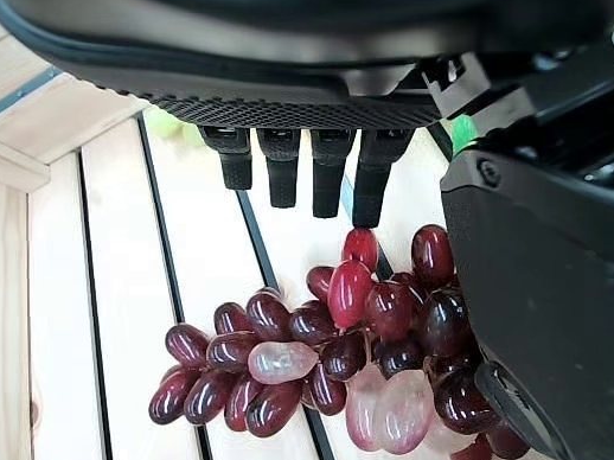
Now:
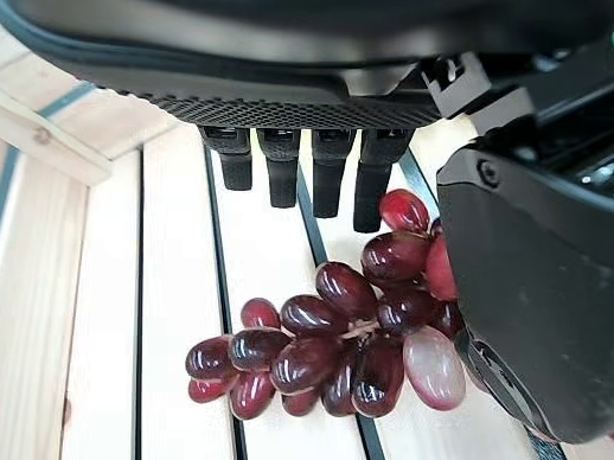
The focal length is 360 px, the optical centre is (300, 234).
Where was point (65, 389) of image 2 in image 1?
[29, 390]
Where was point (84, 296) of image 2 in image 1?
[37, 300]
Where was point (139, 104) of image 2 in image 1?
[71, 109]
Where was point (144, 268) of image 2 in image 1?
[94, 268]
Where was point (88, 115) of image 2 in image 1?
[19, 122]
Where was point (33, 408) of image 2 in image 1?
[0, 407]
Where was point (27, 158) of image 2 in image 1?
out of view
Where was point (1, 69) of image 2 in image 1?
out of view
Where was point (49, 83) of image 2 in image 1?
out of view
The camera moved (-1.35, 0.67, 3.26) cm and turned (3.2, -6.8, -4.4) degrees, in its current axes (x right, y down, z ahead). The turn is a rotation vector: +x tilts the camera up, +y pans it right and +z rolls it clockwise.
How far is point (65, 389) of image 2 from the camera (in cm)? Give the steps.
Match in image 1: (29, 390)
Lens distortion: small
Corrected for the turn = (29, 390) rotated by (-3.2, 6.8, 4.4) degrees = (75, 382)
Disparity in x = 75 - 65 = 10 px
Pixels from centre = 75 - 300 = -225 px
Depth = (focal length · move right - pixels from centre · move ahead) / disparity = (360 · (-1.35) - (-225) · 3.26) / 10 = (-486 - (-733.5)) / 10 = 247.5 / 10 = 24.8 cm
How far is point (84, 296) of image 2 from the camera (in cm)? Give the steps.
Match in image 1: (37, 300)
Lens distortion: small
Corrected for the turn = (37, 300) rotated by (-3.2, 6.8, 4.4) degrees = (91, 298)
Disparity in x = 91 - 84 = 7 px, too small to triangulate
Depth ≈ 28.7 cm
